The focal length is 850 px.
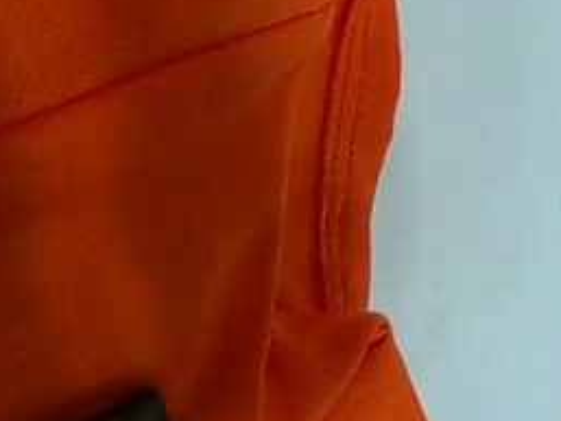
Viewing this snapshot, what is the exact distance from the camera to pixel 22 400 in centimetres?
11.9

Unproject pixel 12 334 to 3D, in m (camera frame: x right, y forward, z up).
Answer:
(-0.034, 0.116, -0.016)

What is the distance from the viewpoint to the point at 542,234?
0.958ft

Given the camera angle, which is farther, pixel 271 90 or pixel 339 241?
pixel 339 241

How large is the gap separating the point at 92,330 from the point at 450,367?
16.2 cm

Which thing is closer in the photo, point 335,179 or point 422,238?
point 335,179

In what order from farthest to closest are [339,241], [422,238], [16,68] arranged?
[422,238] > [339,241] > [16,68]

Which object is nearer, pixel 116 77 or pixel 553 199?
pixel 116 77

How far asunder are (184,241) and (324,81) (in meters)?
0.043

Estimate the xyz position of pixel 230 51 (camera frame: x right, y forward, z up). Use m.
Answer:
(-0.007, 0.130, 0.024)

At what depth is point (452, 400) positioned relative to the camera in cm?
27.1

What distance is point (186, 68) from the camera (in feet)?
0.413

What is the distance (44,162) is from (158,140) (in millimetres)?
17

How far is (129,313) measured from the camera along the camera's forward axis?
0.423 ft

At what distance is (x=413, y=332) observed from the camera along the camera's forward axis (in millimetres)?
237

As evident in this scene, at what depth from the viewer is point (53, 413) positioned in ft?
0.404

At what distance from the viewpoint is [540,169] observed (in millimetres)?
274

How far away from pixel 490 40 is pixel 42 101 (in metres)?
0.142

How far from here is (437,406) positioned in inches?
10.36

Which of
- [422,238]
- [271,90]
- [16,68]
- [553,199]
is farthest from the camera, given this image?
[553,199]

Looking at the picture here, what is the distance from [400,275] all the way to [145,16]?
0.121 meters

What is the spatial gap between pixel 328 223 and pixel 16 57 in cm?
7.6

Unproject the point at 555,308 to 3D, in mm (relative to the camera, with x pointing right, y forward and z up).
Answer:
(107, 324, -38)
